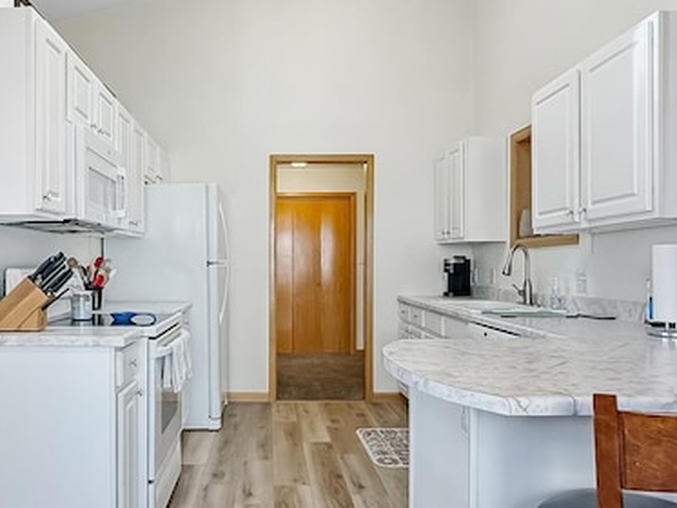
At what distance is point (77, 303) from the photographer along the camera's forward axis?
2825mm

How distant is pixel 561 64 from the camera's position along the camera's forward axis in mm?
3827

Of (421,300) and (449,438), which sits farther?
(421,300)

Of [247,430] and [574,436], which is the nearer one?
[574,436]

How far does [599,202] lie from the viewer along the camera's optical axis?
271cm

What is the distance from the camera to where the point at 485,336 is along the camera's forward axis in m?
3.34

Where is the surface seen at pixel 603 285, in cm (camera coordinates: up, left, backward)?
(-16, -132, -337)

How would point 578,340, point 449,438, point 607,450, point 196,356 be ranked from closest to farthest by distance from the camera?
point 607,450
point 449,438
point 578,340
point 196,356

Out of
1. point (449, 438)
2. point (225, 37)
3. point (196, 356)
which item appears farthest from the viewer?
point (225, 37)

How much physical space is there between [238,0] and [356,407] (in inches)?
138

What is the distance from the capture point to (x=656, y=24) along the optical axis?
235 centimetres

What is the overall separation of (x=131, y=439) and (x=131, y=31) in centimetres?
392

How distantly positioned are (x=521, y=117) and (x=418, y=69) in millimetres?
1295

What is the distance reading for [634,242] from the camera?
3088mm

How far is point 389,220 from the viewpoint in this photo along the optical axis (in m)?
5.44

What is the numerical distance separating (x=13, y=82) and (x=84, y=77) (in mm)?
599

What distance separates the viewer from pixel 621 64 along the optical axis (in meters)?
2.54

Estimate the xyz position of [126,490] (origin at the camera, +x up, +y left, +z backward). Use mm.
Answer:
(-898, 806, -2288)

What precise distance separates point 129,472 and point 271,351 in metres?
2.94

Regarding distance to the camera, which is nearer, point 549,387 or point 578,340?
point 549,387

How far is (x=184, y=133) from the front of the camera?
17.2 ft

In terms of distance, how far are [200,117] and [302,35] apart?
3.59ft

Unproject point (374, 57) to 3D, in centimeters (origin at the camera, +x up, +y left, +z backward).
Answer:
(165, -28, -541)
